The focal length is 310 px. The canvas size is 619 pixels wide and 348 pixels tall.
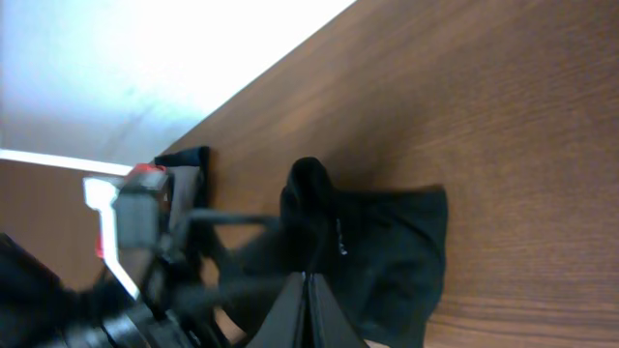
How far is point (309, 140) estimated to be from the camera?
18.48 inches

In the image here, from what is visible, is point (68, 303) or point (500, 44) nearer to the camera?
point (68, 303)

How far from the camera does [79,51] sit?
1.700 ft

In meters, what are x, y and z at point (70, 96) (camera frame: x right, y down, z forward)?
(-0.489, -0.159, 0.642)

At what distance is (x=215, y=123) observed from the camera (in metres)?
0.714

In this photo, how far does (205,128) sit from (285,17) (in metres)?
0.372

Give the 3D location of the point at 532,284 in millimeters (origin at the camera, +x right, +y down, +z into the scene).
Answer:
(180, 89, 248)

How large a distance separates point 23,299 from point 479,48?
0.411 metres

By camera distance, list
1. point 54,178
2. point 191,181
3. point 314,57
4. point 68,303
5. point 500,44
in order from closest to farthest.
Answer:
point 68,303, point 500,44, point 314,57, point 191,181, point 54,178

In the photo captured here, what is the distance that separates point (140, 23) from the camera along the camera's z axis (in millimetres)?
467

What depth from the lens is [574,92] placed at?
0.812ft

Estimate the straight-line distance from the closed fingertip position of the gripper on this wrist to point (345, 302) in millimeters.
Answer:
245

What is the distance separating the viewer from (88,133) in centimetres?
81.3

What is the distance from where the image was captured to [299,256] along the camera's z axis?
0.318m

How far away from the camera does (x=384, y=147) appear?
1.215 feet

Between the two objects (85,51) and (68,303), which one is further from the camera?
(85,51)

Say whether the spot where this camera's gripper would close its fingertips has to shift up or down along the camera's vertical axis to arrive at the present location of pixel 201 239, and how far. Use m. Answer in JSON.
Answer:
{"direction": "down", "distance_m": 0.025}

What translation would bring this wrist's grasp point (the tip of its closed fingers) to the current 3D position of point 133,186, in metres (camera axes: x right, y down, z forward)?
(-0.108, -0.027, 0.101)

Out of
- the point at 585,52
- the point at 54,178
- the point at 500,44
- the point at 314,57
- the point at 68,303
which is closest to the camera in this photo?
the point at 68,303

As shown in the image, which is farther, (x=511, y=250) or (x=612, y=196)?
(x=511, y=250)

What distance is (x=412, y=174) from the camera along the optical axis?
33.9 centimetres

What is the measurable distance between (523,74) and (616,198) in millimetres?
121

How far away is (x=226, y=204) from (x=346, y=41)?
374 mm

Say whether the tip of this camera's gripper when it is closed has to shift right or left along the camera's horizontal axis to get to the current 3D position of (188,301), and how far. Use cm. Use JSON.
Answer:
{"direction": "left", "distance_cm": 7.1}

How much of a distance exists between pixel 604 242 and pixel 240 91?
596 mm

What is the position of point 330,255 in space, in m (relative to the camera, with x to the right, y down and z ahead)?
(0.025, 0.087, 0.329)

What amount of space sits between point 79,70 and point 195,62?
215 mm
